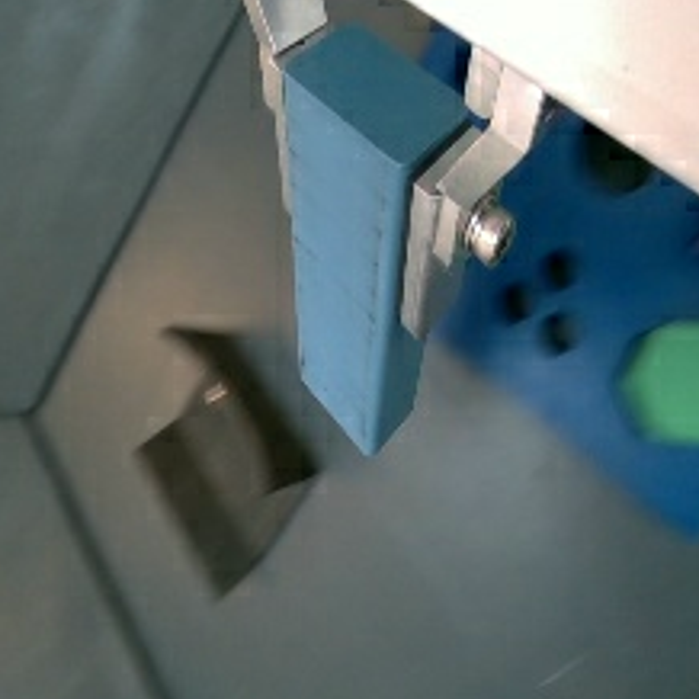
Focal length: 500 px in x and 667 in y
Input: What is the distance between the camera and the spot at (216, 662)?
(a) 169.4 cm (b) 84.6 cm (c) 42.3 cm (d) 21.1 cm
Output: c
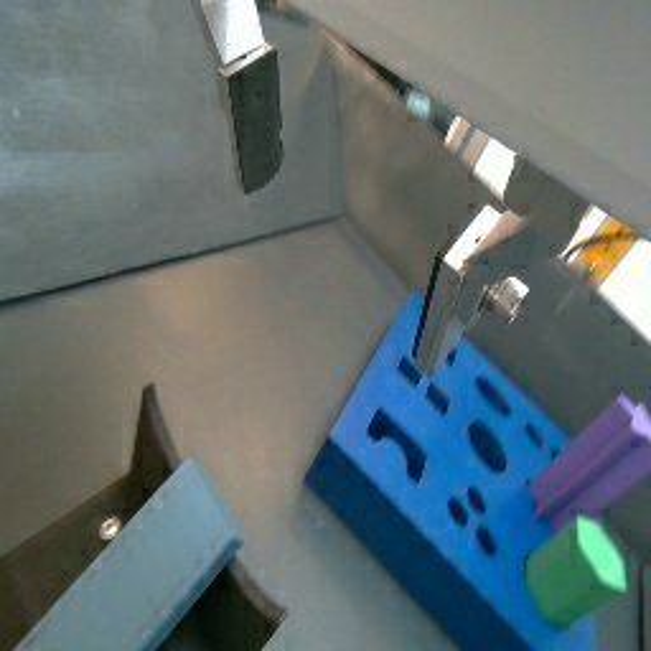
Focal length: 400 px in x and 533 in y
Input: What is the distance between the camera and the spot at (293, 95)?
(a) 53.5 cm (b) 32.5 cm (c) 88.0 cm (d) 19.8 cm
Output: a
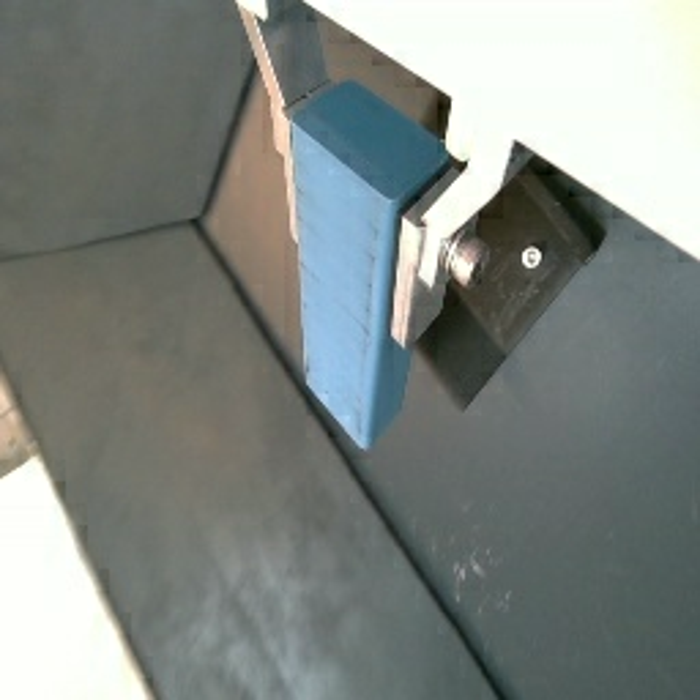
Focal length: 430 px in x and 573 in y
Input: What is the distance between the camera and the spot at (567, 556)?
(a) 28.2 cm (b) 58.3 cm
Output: a
